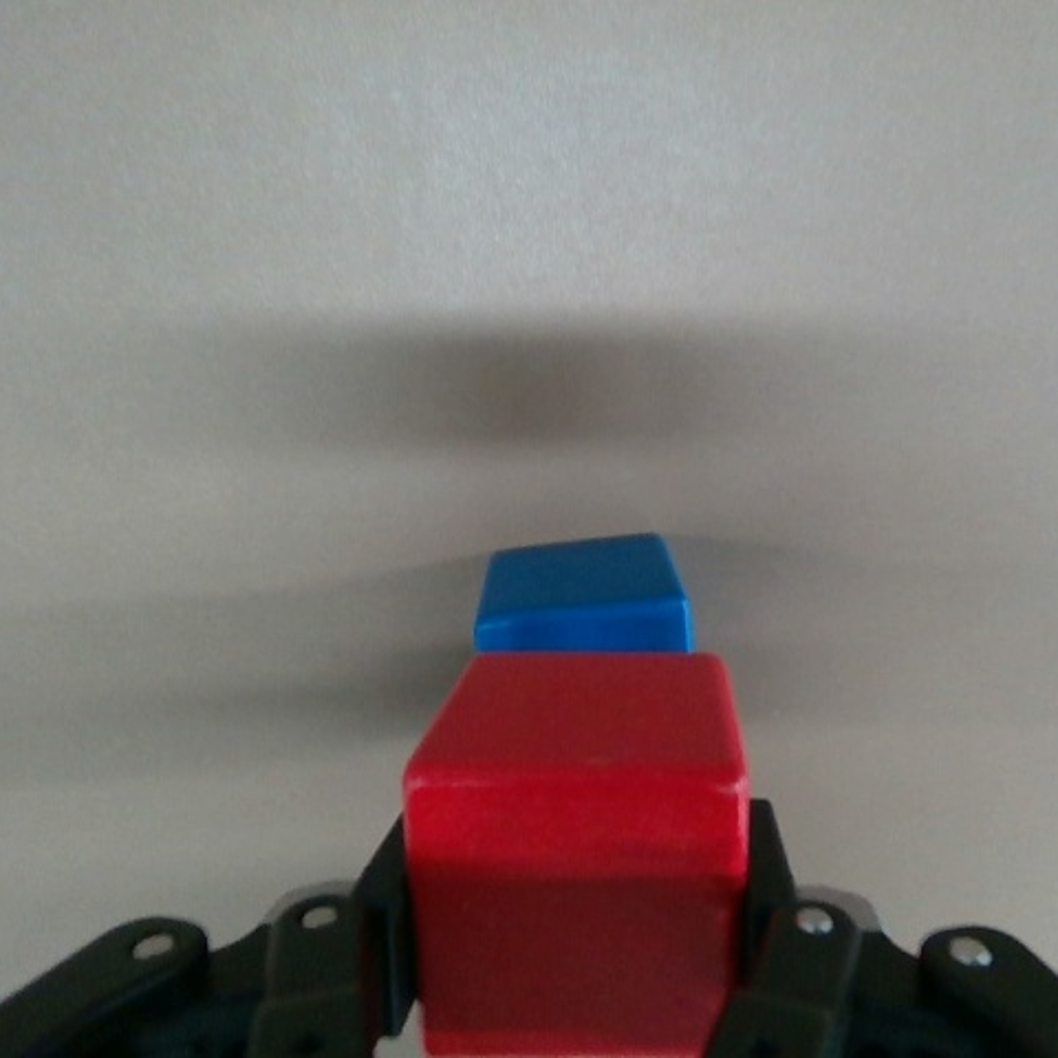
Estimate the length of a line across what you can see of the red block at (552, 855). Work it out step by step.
Actual span ≈ 5.0 cm
Endpoints: (408, 855), (746, 855)
Span in pixels = 746 - 408 = 338 px
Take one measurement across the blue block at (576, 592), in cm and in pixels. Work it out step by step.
Actual span ≈ 5.0 cm
Endpoints: (483, 592), (684, 592)
Span in pixels = 684 - 483 = 201 px
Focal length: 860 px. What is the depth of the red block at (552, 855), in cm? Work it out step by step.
Distance = focal length * actual span / span in pixels = 860 * 5.0 / 338 = 12.7 cm
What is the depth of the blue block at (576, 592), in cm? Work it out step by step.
Distance = focal length * actual span / span in pixels = 860 * 5.0 / 201 = 21.4 cm
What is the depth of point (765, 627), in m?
0.252
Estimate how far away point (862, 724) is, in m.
0.266
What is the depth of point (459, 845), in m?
0.126
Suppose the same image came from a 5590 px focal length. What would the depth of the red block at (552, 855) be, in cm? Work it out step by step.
Distance = focal length * actual span / span in pixels = 5590 * 5.0 / 338 = 82.7 cm
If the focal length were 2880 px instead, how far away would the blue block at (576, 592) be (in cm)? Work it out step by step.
Distance = focal length * actual span / span in pixels = 2880 * 5.0 / 201 = 71.6 cm
